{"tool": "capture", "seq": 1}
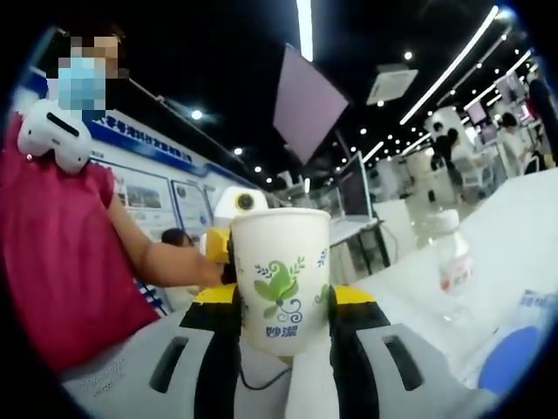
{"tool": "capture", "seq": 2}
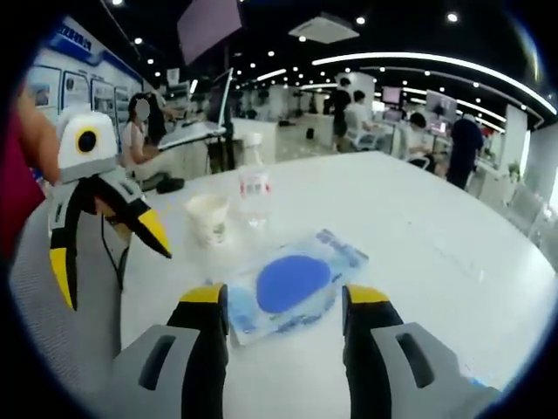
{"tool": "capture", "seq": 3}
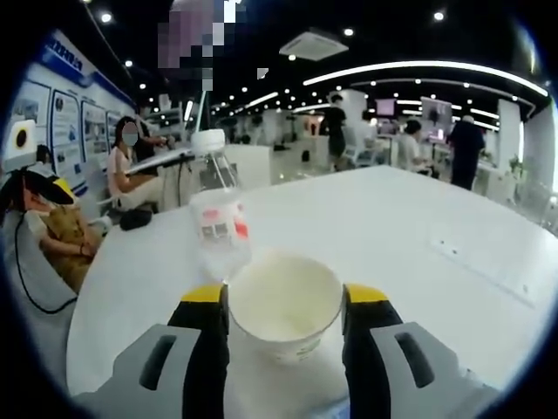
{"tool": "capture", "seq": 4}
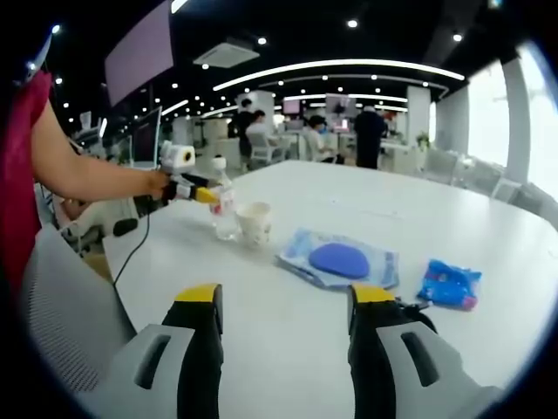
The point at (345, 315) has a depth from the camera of 21 cm.
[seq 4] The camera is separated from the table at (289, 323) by 21 cm.
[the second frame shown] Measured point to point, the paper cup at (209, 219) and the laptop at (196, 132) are 54 cm apart.
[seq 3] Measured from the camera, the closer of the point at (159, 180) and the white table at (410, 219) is the white table at (410, 219).
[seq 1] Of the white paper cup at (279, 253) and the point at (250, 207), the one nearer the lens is the white paper cup at (279, 253).
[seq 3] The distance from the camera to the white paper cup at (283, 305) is 9 cm.
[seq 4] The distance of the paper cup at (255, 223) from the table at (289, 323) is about 19 cm.
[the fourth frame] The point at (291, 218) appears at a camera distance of 49 cm.
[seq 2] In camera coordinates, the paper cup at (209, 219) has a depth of 26 cm.
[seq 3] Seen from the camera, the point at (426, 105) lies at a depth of 193 cm.
